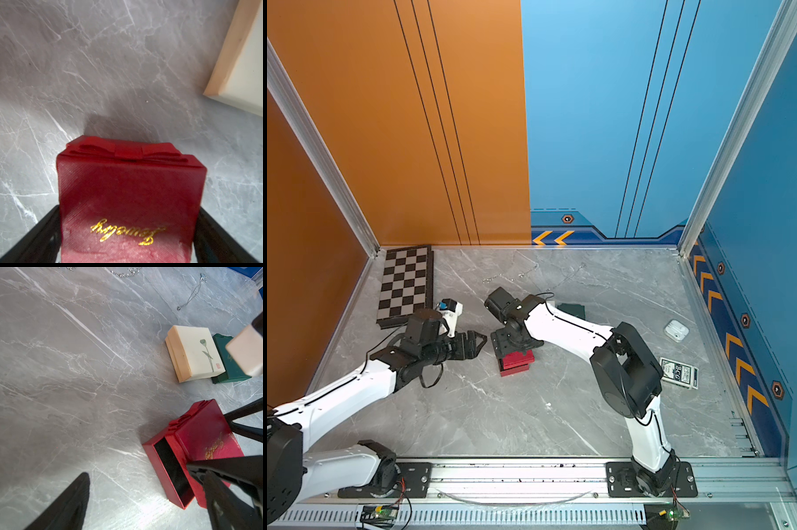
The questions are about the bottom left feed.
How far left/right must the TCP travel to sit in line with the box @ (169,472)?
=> 2.8 centimeters right
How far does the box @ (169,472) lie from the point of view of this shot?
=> roughly 19.0 centimeters
